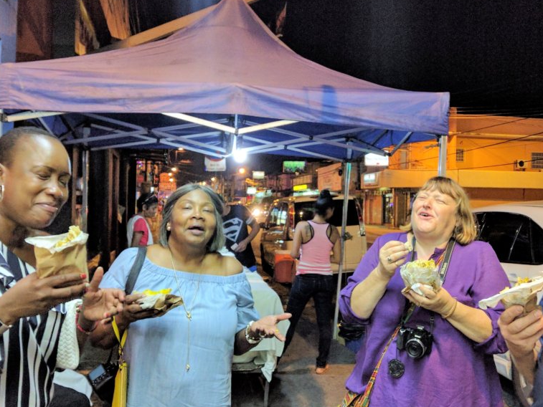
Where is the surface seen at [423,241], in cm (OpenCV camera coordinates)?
(80, 20, 219)

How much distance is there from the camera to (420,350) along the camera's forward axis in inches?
74.2

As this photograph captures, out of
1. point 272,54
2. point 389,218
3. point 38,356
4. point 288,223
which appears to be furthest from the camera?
point 389,218

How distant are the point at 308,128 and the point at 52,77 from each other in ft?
11.5

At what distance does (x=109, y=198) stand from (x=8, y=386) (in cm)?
1092

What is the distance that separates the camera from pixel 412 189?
122 ft

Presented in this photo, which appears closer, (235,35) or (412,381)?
(412,381)

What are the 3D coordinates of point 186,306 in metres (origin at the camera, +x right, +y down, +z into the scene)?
(-0.41, 0.51, 2.10)

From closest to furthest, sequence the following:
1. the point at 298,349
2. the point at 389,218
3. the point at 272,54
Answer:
the point at 272,54, the point at 298,349, the point at 389,218

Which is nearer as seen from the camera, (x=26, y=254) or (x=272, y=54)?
(x=26, y=254)

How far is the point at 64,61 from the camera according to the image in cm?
408

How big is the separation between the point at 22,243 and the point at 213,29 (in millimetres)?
4479

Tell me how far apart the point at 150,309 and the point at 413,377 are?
124 cm

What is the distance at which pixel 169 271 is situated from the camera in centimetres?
217

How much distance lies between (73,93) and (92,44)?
714 cm

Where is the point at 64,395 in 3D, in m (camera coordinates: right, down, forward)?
(-1.52, 1.42, 3.19)

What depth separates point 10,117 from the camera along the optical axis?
3.96 m

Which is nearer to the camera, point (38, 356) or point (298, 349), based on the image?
point (38, 356)

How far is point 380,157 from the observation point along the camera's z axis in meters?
6.52

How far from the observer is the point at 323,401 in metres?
4.47

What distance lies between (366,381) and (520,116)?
121 feet

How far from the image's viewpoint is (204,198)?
226 cm

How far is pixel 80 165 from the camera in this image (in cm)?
906
